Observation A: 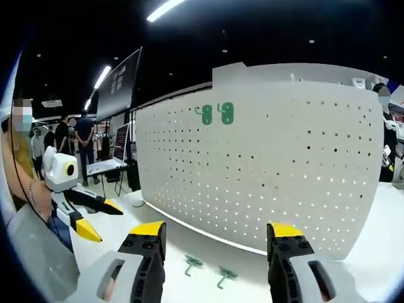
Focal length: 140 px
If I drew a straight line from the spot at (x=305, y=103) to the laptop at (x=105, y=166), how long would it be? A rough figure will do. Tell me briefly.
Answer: Close to 1006 mm.
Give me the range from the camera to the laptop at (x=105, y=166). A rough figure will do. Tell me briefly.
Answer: About 768 mm.
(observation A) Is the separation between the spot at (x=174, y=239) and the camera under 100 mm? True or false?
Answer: False
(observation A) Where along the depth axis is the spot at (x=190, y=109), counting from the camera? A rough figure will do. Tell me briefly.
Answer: It's roughly 337 mm from the lens.
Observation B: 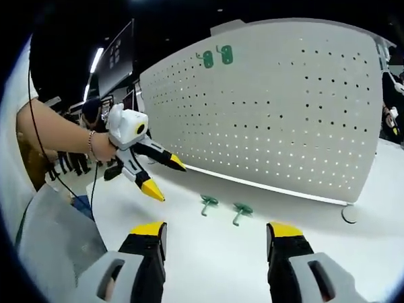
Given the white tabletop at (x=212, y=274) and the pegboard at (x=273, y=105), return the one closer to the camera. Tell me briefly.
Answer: The white tabletop, by the look of it.
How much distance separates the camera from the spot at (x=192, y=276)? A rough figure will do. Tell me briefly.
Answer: Somewhere near 154 mm.
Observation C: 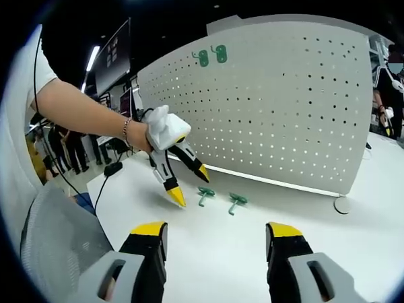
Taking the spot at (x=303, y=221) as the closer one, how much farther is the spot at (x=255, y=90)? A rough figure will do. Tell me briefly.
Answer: 62 mm behind.
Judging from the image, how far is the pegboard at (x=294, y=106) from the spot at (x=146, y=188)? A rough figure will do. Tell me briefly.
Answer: About 432 mm.
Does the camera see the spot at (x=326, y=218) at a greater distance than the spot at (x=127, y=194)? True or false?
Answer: False
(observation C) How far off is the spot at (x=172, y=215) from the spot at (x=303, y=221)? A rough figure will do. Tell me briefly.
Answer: 275 mm or so.
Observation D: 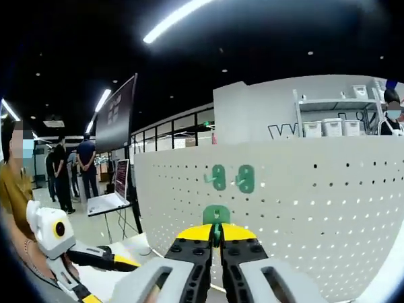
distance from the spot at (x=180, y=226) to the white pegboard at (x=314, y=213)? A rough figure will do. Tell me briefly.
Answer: approx 288 mm
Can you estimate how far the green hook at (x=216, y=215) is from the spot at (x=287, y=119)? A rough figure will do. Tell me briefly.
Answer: 2675 mm
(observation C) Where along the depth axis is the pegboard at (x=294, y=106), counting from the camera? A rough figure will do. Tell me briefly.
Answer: Around 223 mm.
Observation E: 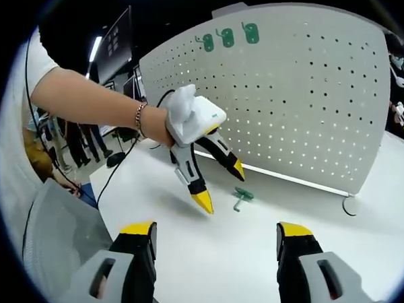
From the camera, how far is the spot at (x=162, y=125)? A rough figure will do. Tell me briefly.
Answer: The depth is 232 mm.
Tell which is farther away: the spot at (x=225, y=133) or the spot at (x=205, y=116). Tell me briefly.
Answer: The spot at (x=225, y=133).
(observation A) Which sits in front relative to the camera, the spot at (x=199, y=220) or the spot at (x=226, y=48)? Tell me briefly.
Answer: The closer one is the spot at (x=199, y=220).
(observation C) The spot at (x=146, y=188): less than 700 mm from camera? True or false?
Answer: True
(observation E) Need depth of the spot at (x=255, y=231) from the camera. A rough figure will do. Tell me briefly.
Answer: Somewhere near 204 mm.
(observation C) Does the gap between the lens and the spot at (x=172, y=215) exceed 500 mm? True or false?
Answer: False
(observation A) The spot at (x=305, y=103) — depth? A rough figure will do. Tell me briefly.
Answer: The depth is 183 mm.
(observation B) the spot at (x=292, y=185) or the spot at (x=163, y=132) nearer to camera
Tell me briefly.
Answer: Closer: the spot at (x=292, y=185)
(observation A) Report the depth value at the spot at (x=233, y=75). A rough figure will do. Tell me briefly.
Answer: It's about 2631 mm away.
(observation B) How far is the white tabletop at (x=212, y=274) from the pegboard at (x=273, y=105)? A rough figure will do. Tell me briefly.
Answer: It's about 312 mm.
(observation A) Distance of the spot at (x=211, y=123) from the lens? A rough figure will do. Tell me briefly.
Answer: 302 mm or so.
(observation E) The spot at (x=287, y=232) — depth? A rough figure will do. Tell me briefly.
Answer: I'd estimate 72 mm.
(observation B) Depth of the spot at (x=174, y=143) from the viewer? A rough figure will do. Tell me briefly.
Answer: It's roughly 489 mm from the lens.
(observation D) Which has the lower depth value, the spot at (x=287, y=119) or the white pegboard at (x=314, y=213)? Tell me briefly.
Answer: The white pegboard at (x=314, y=213), I think.
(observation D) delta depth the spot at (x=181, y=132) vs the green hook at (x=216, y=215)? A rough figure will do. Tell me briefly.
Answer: Roughly 4345 mm farther from the camera.
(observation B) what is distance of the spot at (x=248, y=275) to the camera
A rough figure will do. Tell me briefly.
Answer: I'd estimate 141 mm.
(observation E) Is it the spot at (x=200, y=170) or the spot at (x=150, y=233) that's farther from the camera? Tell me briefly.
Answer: The spot at (x=200, y=170) is farther.
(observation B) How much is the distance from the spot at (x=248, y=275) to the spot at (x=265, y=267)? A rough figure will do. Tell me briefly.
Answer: It's about 29 mm.
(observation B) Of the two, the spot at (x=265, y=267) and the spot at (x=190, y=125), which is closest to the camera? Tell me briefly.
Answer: The spot at (x=265, y=267), it seems.
